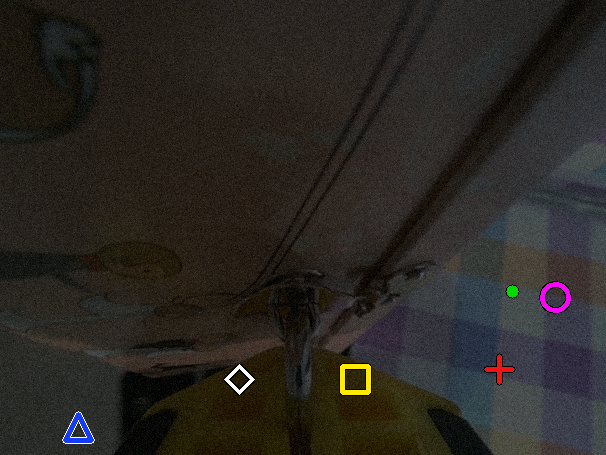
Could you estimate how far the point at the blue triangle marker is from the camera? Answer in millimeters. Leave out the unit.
243

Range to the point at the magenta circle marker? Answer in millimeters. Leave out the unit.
718

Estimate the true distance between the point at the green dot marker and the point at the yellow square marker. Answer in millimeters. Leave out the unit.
771

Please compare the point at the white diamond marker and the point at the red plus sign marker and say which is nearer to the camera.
point at the white diamond marker

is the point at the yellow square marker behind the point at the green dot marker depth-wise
No

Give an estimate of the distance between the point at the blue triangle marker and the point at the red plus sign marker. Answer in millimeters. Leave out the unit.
684

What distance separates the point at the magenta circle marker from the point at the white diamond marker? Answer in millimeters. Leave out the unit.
832

